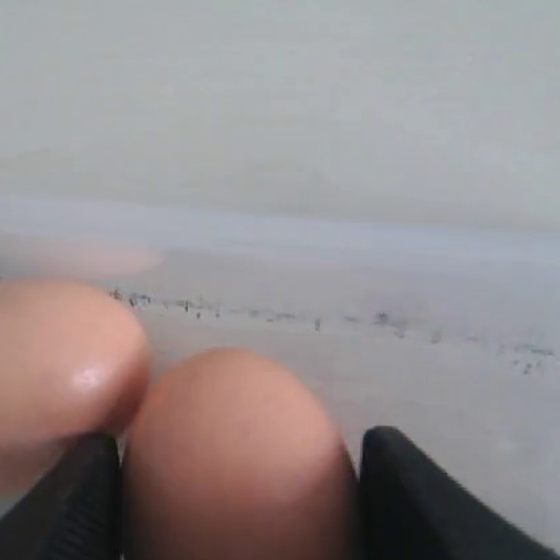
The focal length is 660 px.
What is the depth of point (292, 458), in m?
0.104
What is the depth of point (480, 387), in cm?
14.2
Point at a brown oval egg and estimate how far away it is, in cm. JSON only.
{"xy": [242, 553], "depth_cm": 10.0}
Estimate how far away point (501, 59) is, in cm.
15.4
